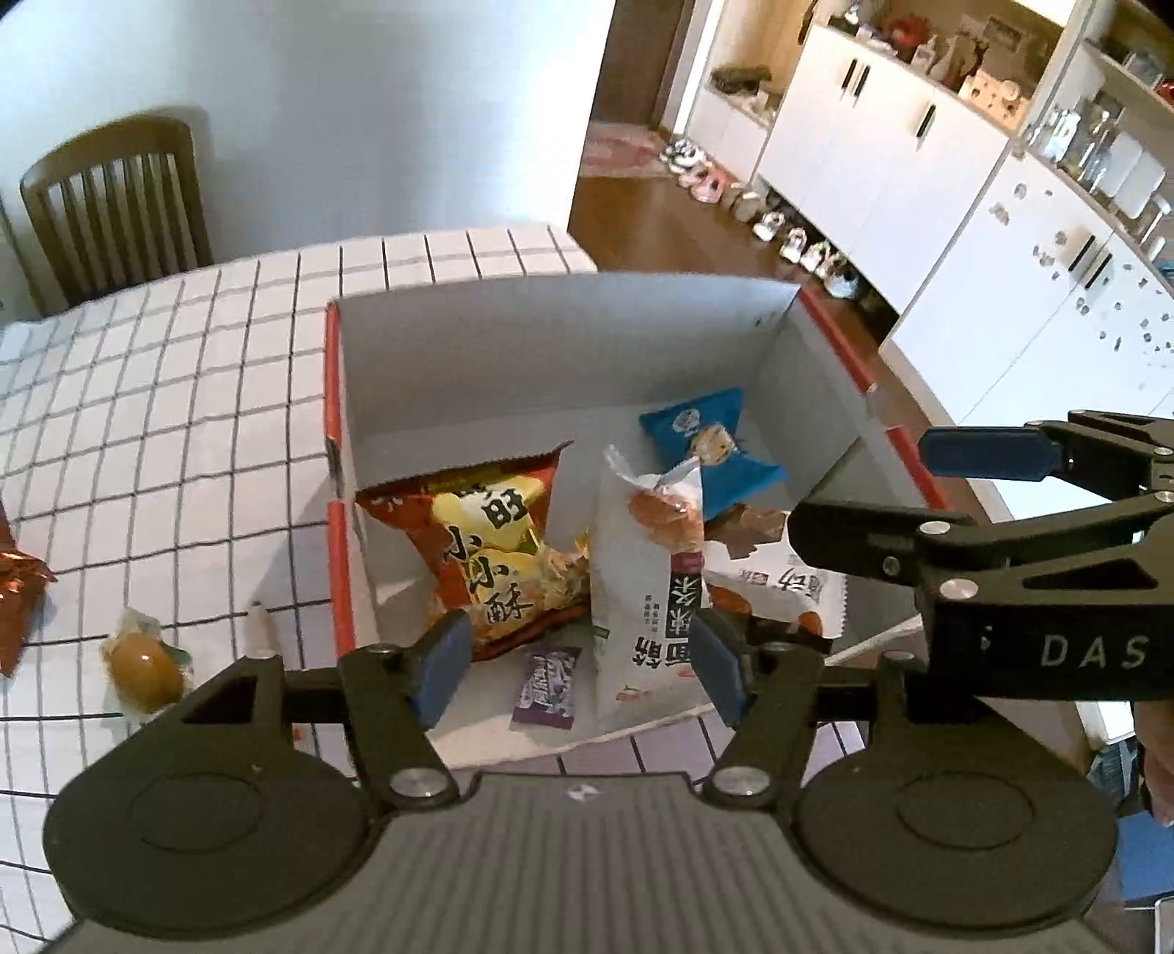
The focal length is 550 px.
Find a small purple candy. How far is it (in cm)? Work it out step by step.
Pixel: (545, 679)
Opposite edges: (523, 682), (573, 688)
Size in pixels = √((573 - 523)² + (688 - 682)²) = 50 px
Real size ≈ 2.4 cm
Depth = focal length · real size / size in pixels = 550 · 2.4 / 50 = 26.4 cm
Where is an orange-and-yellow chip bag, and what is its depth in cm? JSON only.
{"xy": [489, 544], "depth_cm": 22.6}
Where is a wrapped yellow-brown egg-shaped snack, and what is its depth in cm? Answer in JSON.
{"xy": [144, 664], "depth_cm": 19.4}
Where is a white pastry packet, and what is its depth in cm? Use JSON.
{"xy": [650, 588], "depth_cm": 23.4}
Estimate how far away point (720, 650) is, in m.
0.106
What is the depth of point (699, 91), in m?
2.184
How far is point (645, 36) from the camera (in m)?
2.023
